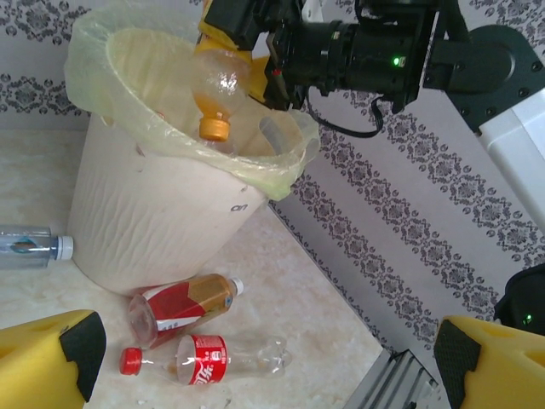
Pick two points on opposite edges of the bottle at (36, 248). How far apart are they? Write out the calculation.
Actual size: about 5.2 cm
Edges: (36, 227), (36, 267)
Size in the image = 267 - 227 = 40 px
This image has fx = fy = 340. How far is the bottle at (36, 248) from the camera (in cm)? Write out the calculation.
Distance = focal length * actual size / size in the image = 340 * 5.2 / 40 = 44.2 cm
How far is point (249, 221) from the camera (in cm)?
77.2
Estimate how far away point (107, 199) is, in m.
0.38
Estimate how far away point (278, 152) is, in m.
0.48
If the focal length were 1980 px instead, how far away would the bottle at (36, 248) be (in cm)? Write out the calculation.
Distance = focal length * actual size / size in the image = 1980 * 5.2 / 40 = 257.4 cm
